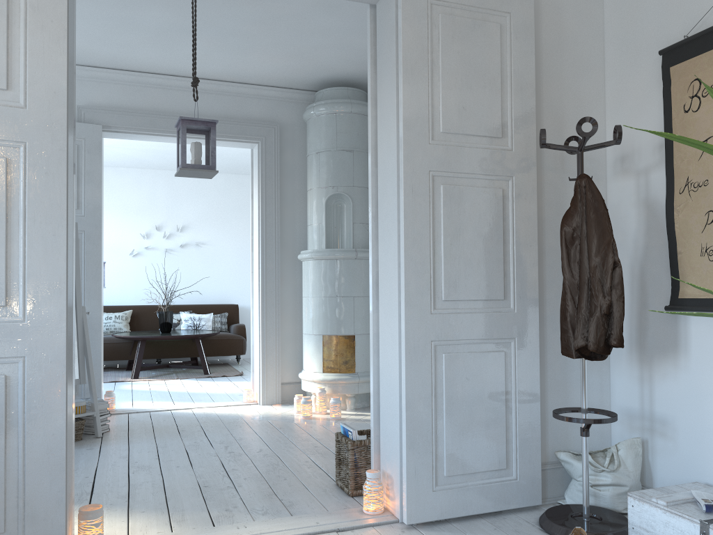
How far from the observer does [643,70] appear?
283cm

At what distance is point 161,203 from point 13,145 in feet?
23.6

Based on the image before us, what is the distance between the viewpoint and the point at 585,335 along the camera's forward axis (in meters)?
2.43

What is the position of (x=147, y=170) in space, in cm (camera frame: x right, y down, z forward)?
(-303, -158, 897)

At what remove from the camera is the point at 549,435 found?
9.47 ft

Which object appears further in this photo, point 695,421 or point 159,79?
point 159,79

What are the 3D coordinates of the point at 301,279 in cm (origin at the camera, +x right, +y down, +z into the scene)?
(-50, 1, 562)

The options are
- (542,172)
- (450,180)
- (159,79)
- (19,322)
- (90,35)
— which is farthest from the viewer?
(159,79)

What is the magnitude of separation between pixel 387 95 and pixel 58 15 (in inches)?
52.0

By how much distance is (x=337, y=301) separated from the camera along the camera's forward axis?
16.7ft

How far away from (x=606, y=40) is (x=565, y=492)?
2184mm

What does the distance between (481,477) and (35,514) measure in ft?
5.65

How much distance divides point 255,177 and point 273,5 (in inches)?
75.1

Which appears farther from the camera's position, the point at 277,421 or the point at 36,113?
the point at 277,421

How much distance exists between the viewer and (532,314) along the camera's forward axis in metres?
2.77

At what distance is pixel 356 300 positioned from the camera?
202 inches

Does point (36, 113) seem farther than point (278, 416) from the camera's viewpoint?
No

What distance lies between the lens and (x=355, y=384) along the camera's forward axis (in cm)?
509

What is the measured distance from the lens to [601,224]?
244cm

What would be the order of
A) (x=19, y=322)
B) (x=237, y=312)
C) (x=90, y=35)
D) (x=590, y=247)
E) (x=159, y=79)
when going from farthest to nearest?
(x=237, y=312) → (x=159, y=79) → (x=90, y=35) → (x=590, y=247) → (x=19, y=322)

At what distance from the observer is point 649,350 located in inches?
110

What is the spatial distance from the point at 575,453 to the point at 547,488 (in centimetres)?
21

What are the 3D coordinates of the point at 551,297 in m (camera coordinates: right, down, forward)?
(0.92, 0.09, 2.91)
